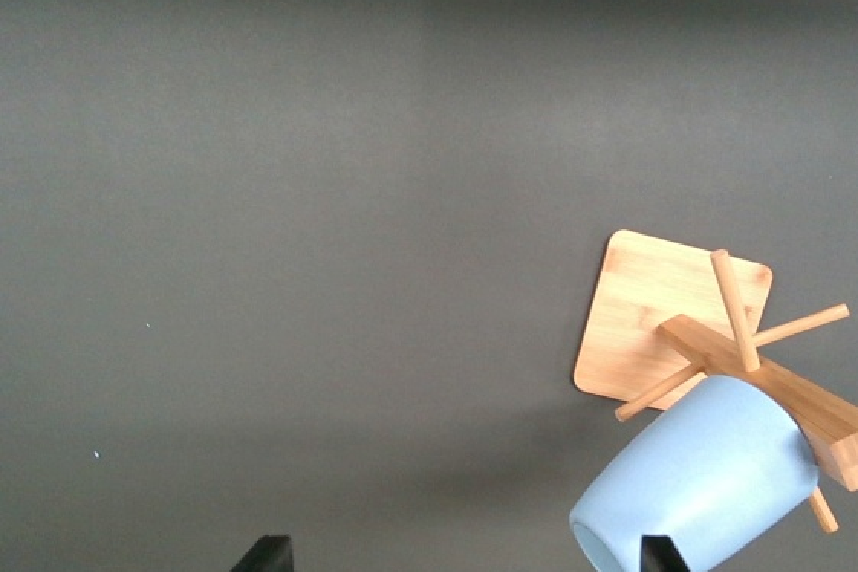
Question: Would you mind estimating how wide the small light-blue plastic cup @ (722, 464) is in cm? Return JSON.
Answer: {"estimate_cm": 7.3}

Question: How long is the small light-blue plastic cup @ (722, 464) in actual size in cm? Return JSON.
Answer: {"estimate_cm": 12.2}

